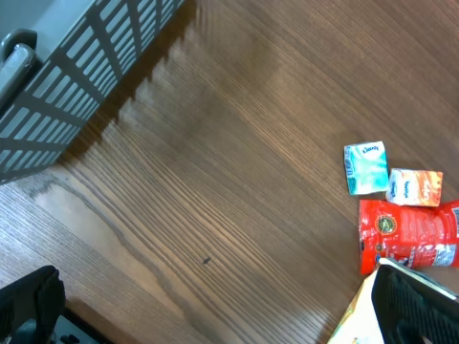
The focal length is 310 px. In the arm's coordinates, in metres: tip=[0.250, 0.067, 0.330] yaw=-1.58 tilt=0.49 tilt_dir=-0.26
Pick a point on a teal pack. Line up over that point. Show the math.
Teal pack: pixel (365, 161)
Spot straight below the gripper: (186, 200)
Offset right in the picture ≈ 0.251 m
Offset up in the picture ≈ 0.055 m
Picture right, in the arm's axes = (cos(yaw), sin(yaw)) = (cos(-1.58), sin(-1.58)) = (-0.009, -1.000)
Picture up, in the arm's axes = (-sin(yaw), cos(yaw)) = (1.000, -0.009)
Move = offset right * picture right + offset up * picture up = 0.251 * (-0.009, -1.000) + 0.055 * (1.000, -0.009) = (0.053, -0.251) m
Goal = tip + move = (0.250, 0.067) + (0.053, -0.251) = (0.303, -0.184) m
Length of the move = sqrt(0.053^2 + (-0.251)^2) = 0.257 m
Lined up before the move (within 0.02 m)? 0.257 >= 0.02, so no
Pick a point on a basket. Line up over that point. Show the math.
Basket: pixel (0, 118)
Spot straight below the gripper: (186, 200)
Offset right in the picture ≈ -0.122 m
Offset up in the picture ≈ 0.067 m
Picture right, in the arm's axes = (cos(yaw), sin(yaw)) = (cos(-1.58), sin(-1.58)) = (-0.009, -1.000)
Picture up, in the arm's axes = (-sin(yaw), cos(yaw)) = (1.000, -0.009)
Move = offset right * picture right + offset up * picture up = -0.122 * (-0.009, -1.000) + 0.067 * (1.000, -0.009) = (0.068, 0.121) m
Goal = tip + move = (0.250, 0.067) + (0.068, 0.121) = (0.318, 0.188) m
Length of the move = sqrt(0.068^2 + 0.121^2) = 0.139 m
Lined up before the move (within 0.02 m)? 0.139 >= 0.02, so no
